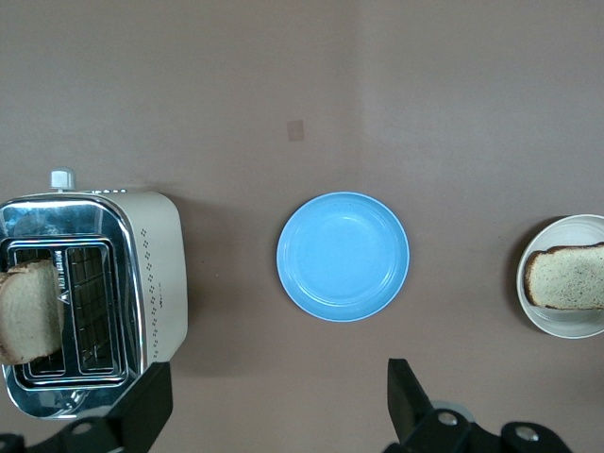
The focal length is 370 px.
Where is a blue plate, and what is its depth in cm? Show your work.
Position in the image: (343, 249)
Edge pixels: (276, 257), (409, 257)
Size in pixels = 409 - 276 = 133 px
True size ≈ 19.8 cm
Depth = focal length · true size / size in pixels = 370 · 19.8 / 133 = 55.1 cm
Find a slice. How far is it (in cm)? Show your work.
Position in the image: (562, 276)
Edge pixels: (564, 246), (564, 309)
Size in pixels = 309 - 246 = 63 px
True size ≈ 9.8 cm
Depth = focal length · true size / size in pixels = 370 · 9.8 / 63 = 57.6 cm
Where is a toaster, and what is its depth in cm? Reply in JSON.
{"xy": [111, 243], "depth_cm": 37.4}
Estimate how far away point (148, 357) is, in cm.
40.4
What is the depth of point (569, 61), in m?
0.54
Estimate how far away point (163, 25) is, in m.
0.52
